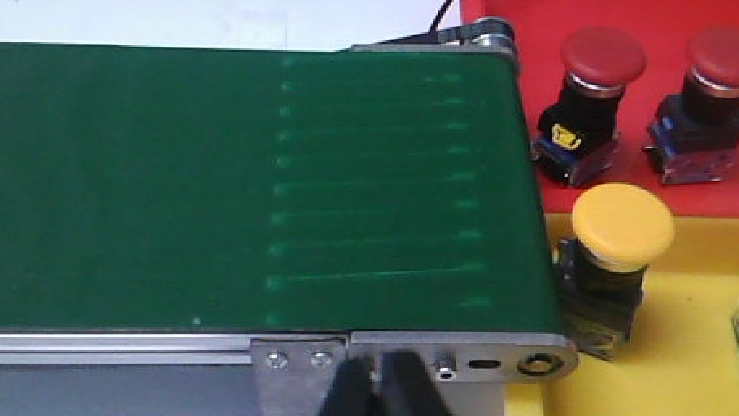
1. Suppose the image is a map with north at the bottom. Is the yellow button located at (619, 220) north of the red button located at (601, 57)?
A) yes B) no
A)
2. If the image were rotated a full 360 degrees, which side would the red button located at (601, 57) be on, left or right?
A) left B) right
B)
